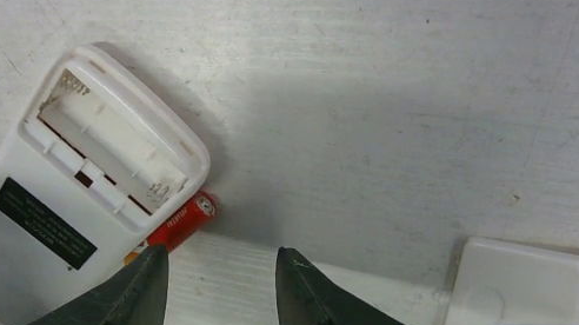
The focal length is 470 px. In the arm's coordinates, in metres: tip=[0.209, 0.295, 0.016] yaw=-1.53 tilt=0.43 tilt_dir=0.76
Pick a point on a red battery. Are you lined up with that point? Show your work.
Red battery: at (185, 220)
Going straight down, the gripper lands at: (230, 235)
Offset right in the image ≈ -0.013 m
Offset up in the image ≈ 0.009 m
Image right, in the arm's axes = (cos(yaw), sin(yaw)) = (cos(-1.53), sin(-1.53)) = (0.041, -0.999)
Image up, in the arm's axes = (-sin(yaw), cos(yaw)) = (0.999, 0.041)
Move = offset right * image right + offset up * image up = -0.013 * (0.041, -0.999) + 0.009 * (0.999, 0.041) = (0.008, 0.013) m
Target = tip + move = (0.209, 0.295) + (0.008, 0.013) = (0.217, 0.308) m
Distance to move = sqrt(0.008^2 + 0.013^2) = 0.015 m
Lined up (within 0.02 m)? 0.015 < 0.02, so yes
